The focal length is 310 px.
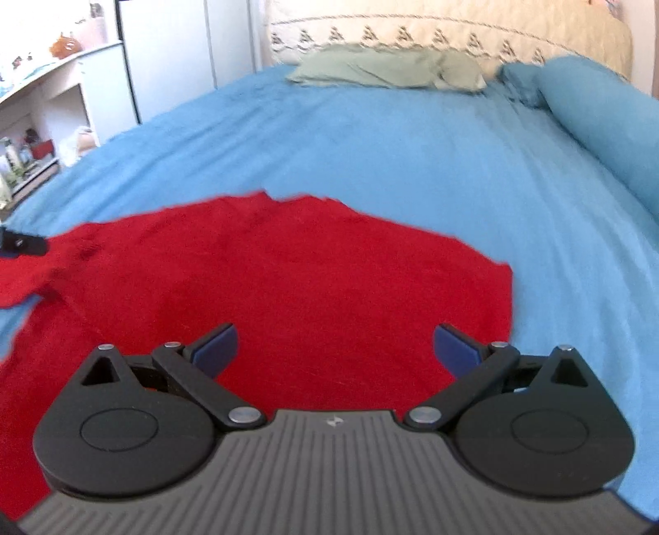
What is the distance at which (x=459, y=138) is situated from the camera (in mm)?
483

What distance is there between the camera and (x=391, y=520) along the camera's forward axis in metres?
0.03

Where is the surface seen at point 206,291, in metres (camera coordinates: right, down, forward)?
(-0.097, 0.023, 0.215)

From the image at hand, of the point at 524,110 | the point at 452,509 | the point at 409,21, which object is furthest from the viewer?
the point at 409,21

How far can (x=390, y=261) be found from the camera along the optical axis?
0.729ft

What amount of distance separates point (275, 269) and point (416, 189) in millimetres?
191

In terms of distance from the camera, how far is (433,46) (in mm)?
993

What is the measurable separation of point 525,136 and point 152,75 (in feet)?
3.77

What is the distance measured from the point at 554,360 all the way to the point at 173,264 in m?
0.27

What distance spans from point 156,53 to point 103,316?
1048 mm

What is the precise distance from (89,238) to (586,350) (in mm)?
504

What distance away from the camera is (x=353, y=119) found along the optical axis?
1.840 feet

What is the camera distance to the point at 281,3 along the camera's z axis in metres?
1.04

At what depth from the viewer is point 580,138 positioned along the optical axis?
0.48 meters

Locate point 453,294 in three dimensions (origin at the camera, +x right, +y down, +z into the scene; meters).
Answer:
(0.081, 0.022, 0.198)

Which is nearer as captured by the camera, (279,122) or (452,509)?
(452,509)

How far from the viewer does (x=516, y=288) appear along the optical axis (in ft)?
0.68

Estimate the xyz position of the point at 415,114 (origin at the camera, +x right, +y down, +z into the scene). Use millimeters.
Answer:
(178, -326, 602)

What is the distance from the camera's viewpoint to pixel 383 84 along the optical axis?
0.82 meters

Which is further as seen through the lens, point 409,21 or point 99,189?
point 409,21

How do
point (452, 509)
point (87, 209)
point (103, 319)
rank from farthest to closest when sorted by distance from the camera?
point (87, 209)
point (103, 319)
point (452, 509)

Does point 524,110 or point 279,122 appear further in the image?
point 524,110

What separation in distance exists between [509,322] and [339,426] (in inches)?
6.91
